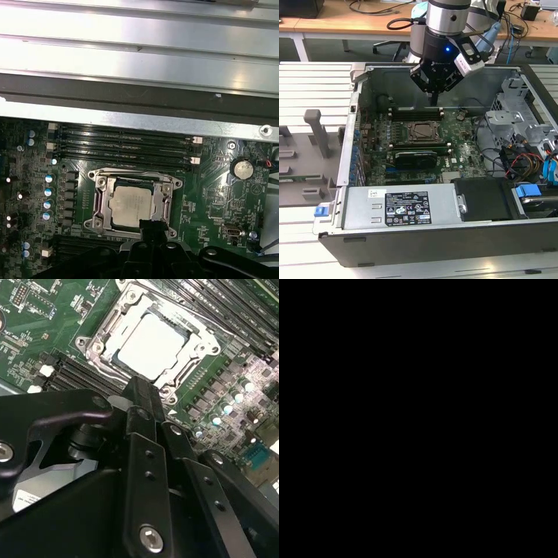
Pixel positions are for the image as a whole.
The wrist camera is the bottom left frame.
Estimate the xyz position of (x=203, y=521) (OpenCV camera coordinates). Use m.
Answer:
(0.017, 0.027, 0.079)

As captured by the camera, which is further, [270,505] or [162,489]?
[270,505]

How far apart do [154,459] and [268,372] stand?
0.212m

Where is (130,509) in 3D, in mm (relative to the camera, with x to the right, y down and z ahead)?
(-2, 21, 68)

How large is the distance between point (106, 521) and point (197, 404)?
208 mm

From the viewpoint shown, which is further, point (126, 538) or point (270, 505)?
point (270, 505)

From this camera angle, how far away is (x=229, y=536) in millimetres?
74

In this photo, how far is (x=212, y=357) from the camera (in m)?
0.253

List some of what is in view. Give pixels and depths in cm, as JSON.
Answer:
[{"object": "motherboard", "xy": [18, 299], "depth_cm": 21.0}]

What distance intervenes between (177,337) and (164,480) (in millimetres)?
169

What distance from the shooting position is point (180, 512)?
0.087 meters

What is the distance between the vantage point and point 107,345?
0.230 metres

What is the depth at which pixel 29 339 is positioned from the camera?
22.6cm

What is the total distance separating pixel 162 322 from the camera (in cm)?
22.4

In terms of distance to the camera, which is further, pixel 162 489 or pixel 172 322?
pixel 172 322

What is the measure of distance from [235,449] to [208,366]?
99 mm

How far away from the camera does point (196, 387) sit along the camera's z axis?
0.872 feet

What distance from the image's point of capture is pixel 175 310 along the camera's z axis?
0.745 ft
